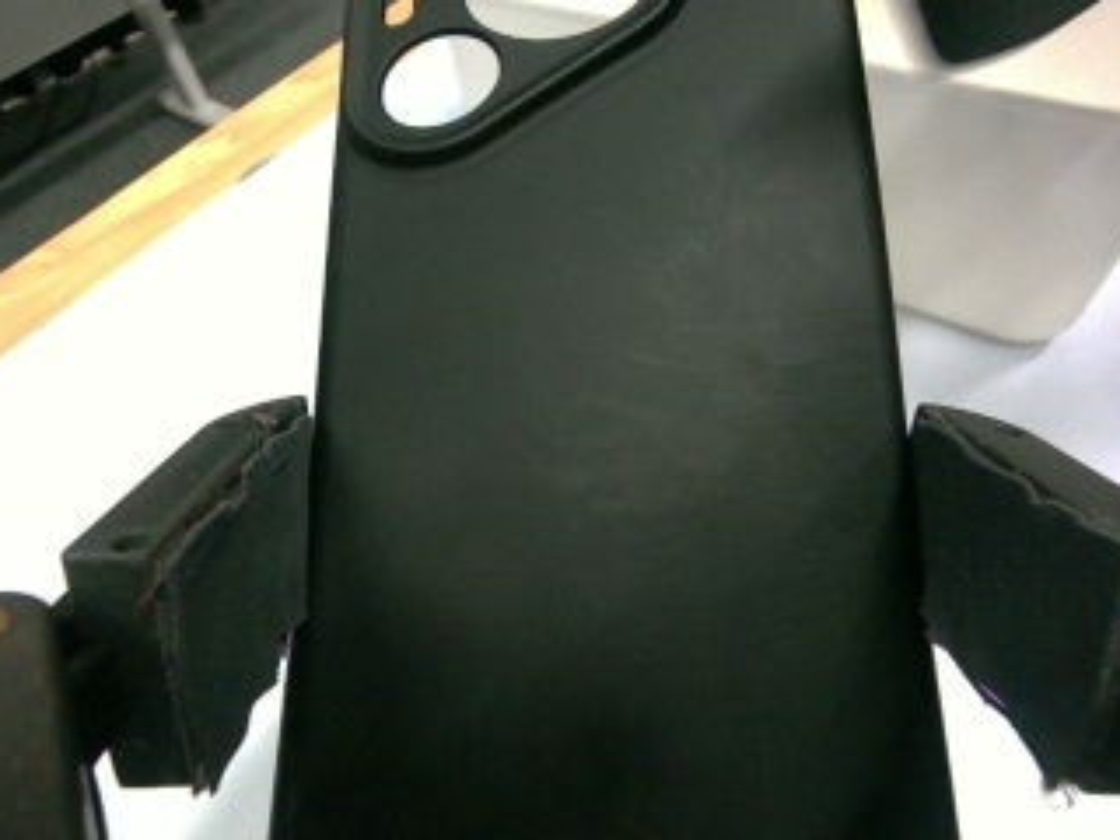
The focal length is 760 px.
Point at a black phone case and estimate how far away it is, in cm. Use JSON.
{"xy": [610, 645], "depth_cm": 7.9}
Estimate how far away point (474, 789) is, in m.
0.076
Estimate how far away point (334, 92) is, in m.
0.480
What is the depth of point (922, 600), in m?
0.081
